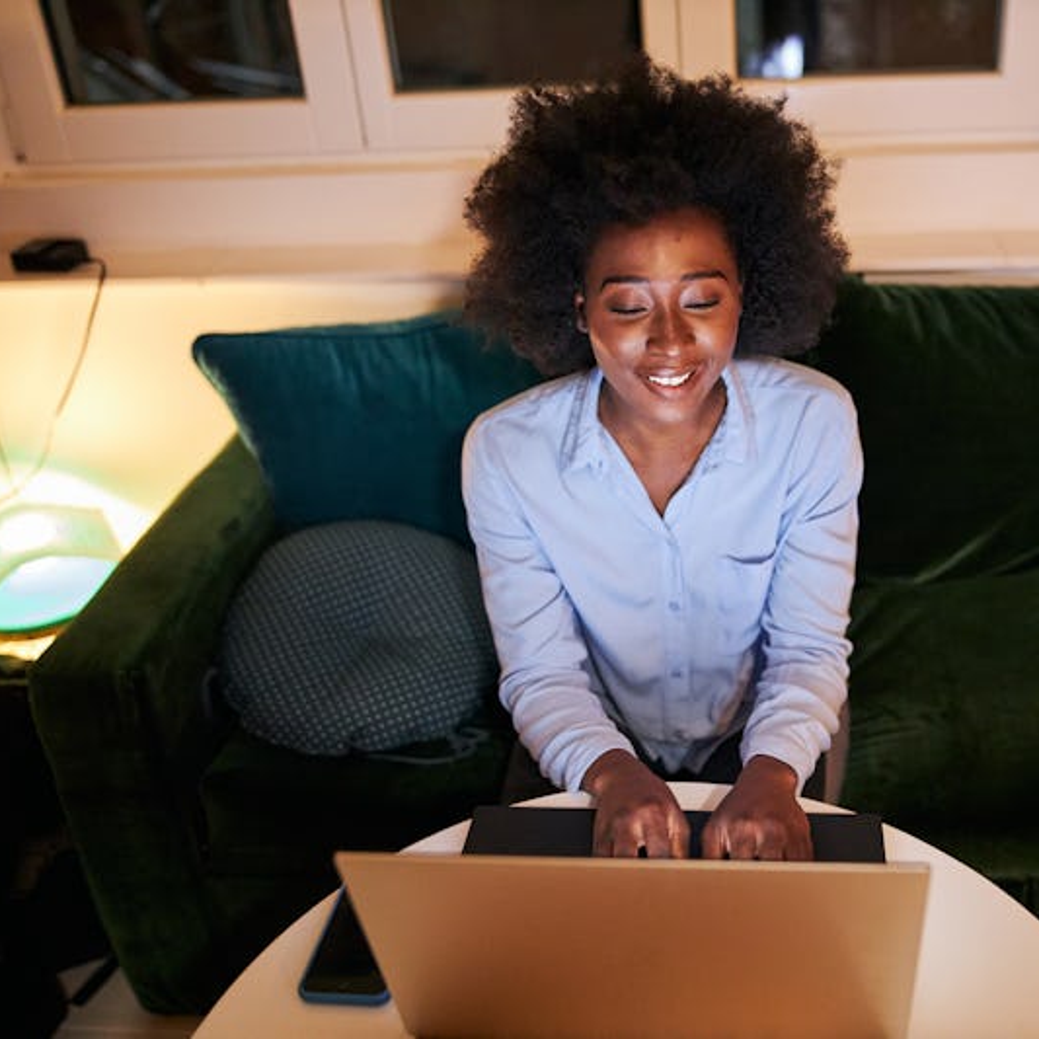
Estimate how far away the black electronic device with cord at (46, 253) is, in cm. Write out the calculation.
Edge pixels: (9, 257), (91, 254)
Real size ≈ 13.5 cm
Size in the image = √((91 − 9)² + (257 − 254)²) = 82 px
Focal length ≈ 1300 px
Distance from the camera = focal length × real size / size in the image = 1300 × 13.5 / 82 = 214.0 cm
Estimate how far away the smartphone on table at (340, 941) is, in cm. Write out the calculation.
Edge pixels: (341, 889), (341, 1006)
Real size ≈ 9.7 cm
Size in the image = 1006 − 889 = 117 px
Distance from the camera = focal length × real size / size in the image = 1300 × 9.7 / 117 = 107.8 cm
